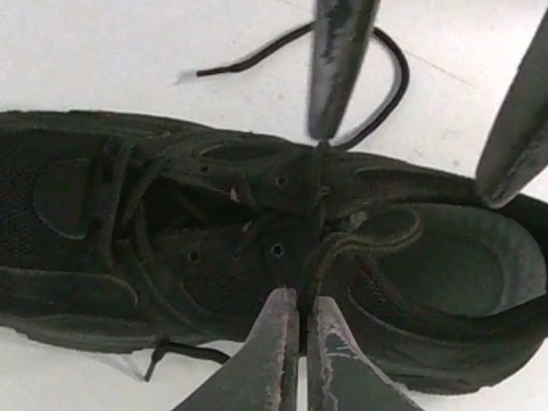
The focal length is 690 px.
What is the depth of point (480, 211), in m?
0.276
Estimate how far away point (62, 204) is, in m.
0.242
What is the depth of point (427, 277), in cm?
26.7
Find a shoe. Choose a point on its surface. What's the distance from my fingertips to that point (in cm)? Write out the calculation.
Where the fingertips would meet: at (304, 309), depth ≈ 14.9 cm
Shoe: at (105, 230), depth ≈ 23.9 cm
Ahead = object depth - fingertip depth = 23.9 - 14.9 = 9.0 cm
Right of the fingertips ≈ -7.1 cm
Down from the fingertips ≈ -1.7 cm
Straight-line distance = sqrt(ahead^2 + right^2 + down^2) = sqrt(9.0^2 + (-7.1)^2 + (-1.7)^2) = 11.6 cm
